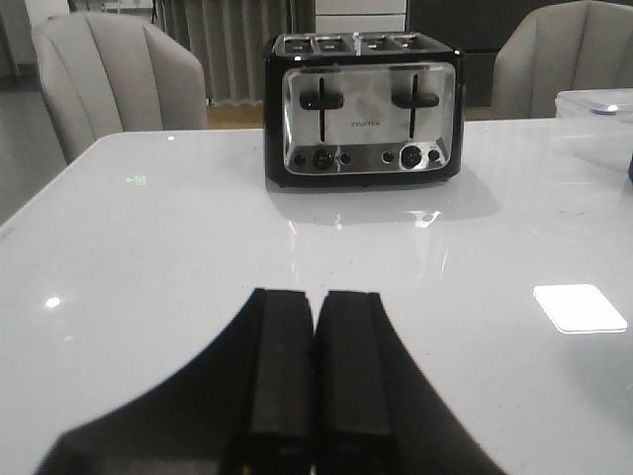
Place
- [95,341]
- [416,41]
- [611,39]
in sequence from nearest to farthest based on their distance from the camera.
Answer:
[95,341] < [416,41] < [611,39]

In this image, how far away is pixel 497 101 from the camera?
1644 mm

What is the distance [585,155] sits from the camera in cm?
73.7

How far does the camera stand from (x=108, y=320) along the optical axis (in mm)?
412

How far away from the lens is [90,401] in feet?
1.09

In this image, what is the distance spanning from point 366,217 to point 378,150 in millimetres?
99

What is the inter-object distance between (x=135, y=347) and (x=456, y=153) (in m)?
0.45

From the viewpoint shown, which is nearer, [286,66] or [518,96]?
[286,66]

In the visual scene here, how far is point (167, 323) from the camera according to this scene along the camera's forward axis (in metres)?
0.41

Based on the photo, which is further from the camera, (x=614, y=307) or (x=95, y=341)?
(x=614, y=307)

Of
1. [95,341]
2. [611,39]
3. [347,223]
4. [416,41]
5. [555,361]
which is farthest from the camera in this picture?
[611,39]

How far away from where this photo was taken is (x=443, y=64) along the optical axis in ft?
1.91

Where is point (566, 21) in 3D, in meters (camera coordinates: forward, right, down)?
(1.570, 0.799, -0.623)

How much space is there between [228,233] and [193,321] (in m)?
0.15

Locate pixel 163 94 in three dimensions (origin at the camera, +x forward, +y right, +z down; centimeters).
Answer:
(157.9, -49.8, -39.2)

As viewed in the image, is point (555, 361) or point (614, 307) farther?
point (614, 307)

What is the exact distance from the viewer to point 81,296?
44.3 cm

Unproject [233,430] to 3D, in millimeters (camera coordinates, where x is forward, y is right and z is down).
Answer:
(66, -11, 29)

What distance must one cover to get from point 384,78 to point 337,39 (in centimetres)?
17.3

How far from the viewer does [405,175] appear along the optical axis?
0.63 m

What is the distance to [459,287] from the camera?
44.6cm

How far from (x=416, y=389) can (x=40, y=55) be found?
148.6cm

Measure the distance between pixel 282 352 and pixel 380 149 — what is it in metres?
0.55
